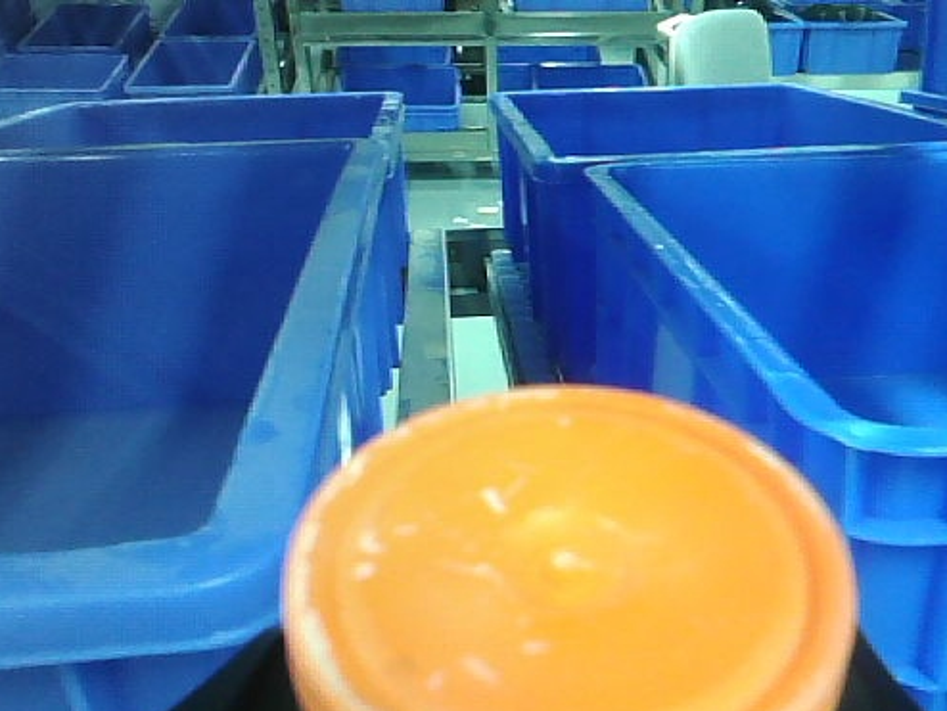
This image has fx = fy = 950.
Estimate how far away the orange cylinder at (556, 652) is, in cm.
7.7
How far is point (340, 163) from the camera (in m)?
0.562
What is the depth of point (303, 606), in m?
0.080
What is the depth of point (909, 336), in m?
0.659
